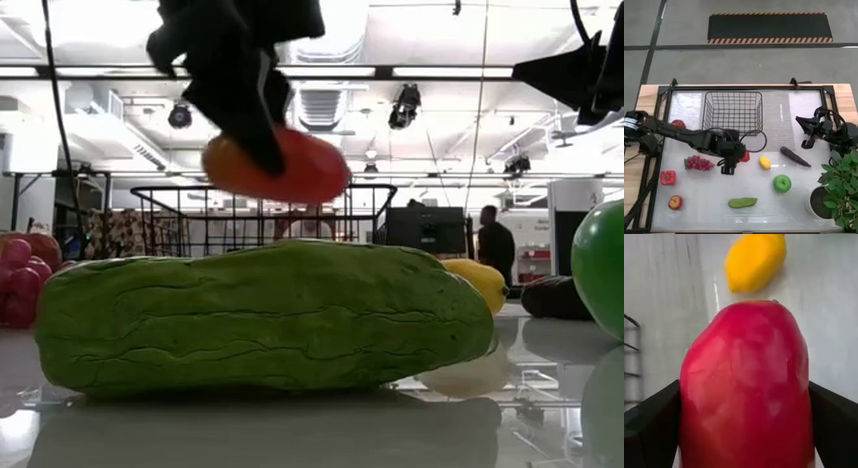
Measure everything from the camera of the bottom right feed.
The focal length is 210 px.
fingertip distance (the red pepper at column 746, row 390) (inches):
1.2
